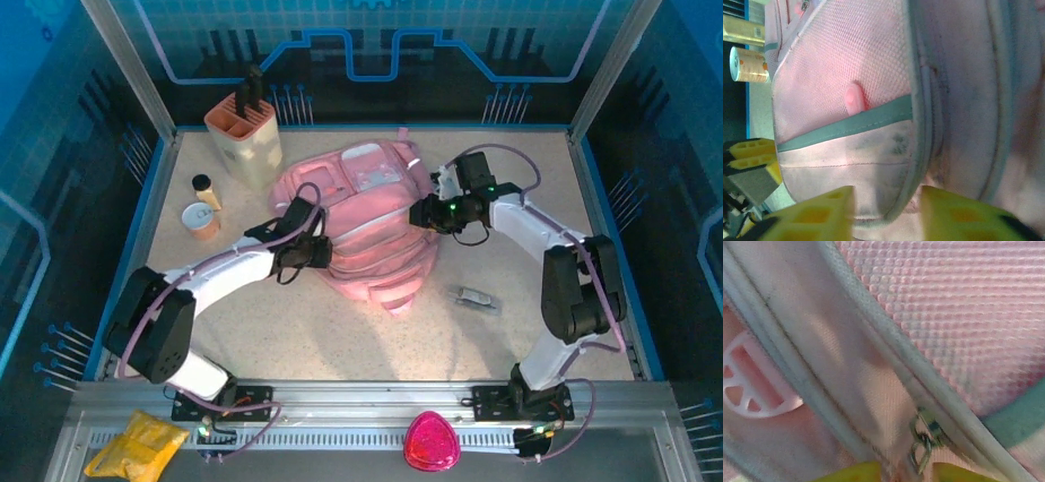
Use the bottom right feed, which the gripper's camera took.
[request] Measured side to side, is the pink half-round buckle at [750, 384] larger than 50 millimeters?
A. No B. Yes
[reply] A.
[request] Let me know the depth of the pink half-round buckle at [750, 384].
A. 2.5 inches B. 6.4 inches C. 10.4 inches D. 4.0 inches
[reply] D.
